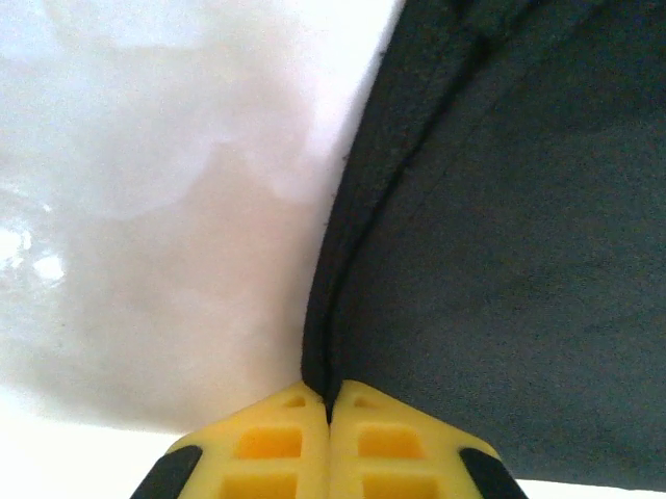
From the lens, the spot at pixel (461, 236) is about 85 mm away.
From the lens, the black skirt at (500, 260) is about 90 mm away.
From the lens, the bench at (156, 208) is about 67 mm away.
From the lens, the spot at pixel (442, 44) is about 66 mm away.
